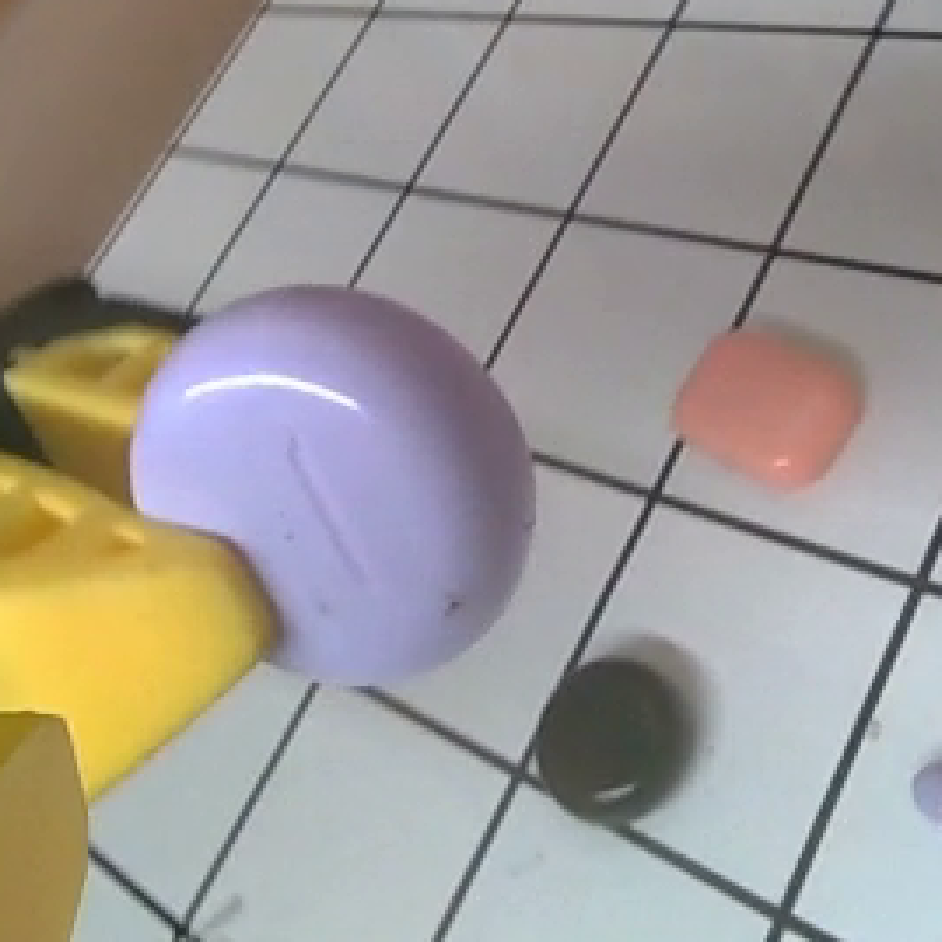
the rounded lavender plastic charging case measured width: 4.7 cm.
